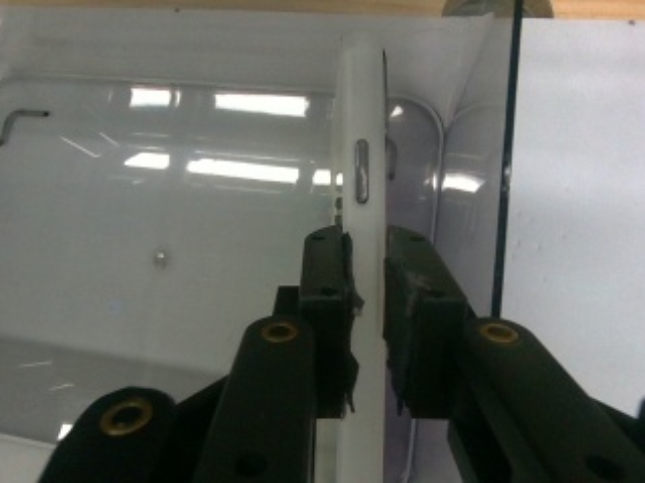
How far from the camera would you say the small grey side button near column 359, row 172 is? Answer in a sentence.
The depth of the small grey side button near column 359, row 172 is 0.101 m.

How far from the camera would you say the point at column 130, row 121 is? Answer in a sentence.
The depth of the point at column 130, row 121 is 0.203 m.

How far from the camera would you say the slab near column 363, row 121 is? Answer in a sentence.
The depth of the slab near column 363, row 121 is 0.103 m.

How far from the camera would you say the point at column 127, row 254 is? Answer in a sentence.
The depth of the point at column 127, row 254 is 0.192 m.

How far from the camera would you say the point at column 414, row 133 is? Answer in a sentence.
The depth of the point at column 414, row 133 is 0.183 m.

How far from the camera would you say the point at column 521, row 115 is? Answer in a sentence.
The depth of the point at column 521, row 115 is 0.180 m.

